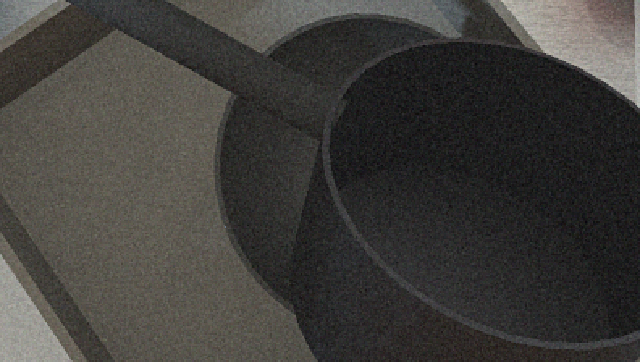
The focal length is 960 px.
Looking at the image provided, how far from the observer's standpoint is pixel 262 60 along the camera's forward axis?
42.0 cm

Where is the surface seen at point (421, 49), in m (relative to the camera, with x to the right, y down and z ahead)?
(0.048, -0.063, 0.459)

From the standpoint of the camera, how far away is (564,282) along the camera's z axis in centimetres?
50.1

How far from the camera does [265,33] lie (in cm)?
60.0

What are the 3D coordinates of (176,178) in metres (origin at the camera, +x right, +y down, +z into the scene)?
(-0.088, -0.002, 0.583)

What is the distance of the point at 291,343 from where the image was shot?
570 millimetres

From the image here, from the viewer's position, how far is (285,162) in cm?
55.1

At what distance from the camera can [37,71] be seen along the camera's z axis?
0.575 m

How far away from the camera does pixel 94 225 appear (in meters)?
0.577

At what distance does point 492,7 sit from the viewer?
0.532 metres

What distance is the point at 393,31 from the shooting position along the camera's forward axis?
0.542 meters
